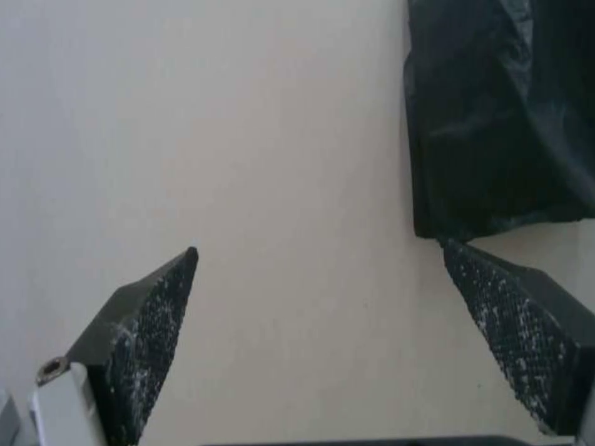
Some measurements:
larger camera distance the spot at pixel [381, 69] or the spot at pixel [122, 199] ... The spot at pixel [122, 199].
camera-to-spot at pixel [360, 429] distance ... 601mm.
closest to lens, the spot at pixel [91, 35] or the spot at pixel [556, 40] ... The spot at pixel [556, 40].
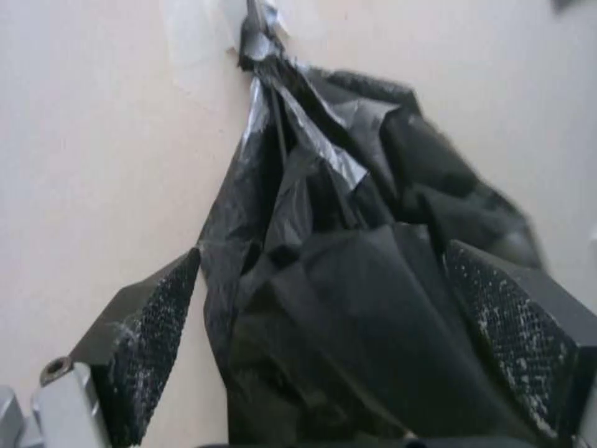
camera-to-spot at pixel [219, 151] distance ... 298mm.
